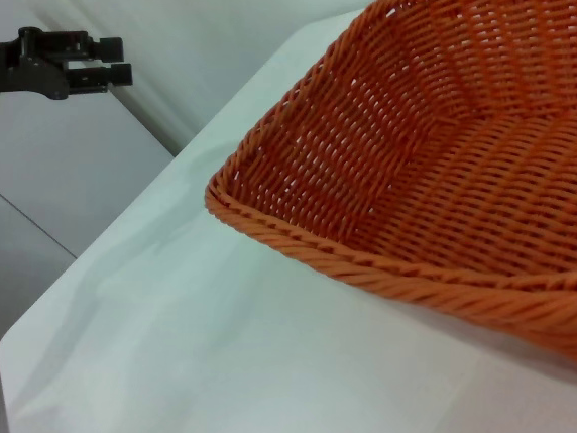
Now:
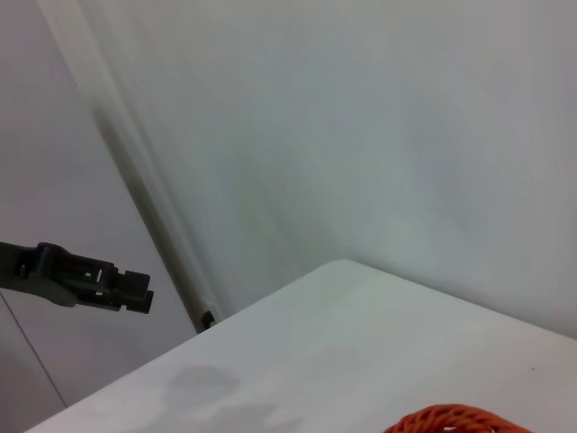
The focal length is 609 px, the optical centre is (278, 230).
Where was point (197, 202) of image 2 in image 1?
[158, 51]
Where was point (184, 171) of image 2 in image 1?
[135, 23]
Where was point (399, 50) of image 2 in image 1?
out of view
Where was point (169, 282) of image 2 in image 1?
[164, 148]
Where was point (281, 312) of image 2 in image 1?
[258, 81]
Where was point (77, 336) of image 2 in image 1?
[100, 222]
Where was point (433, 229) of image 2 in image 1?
out of view
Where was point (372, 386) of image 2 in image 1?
hidden
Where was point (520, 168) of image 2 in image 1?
out of view
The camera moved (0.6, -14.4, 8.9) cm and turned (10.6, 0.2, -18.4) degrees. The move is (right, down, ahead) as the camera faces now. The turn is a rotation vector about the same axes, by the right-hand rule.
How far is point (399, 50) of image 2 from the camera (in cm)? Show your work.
Same point in image 1: out of view, so can't triangulate
Depth ≈ 52.7 cm
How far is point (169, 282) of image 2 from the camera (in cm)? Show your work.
Same point in image 1: (164, 148)
Lens distortion: small
Corrected for the turn = (164, 148) rotated by (-10.6, -0.2, 18.4) degrees = (177, 228)
Shift in y = 228 - 282 = -54 px
Pixels from centre = 228 - 230 = -2 px
Depth = (focal length · move down - pixels from centre · move ahead) / shift = (609 · (-14.4) - (-2) · 8.9) / (-54) = (-8769.6 - (-17.8)) / (-54) = -8751.8 / (-54) = 162.1 cm
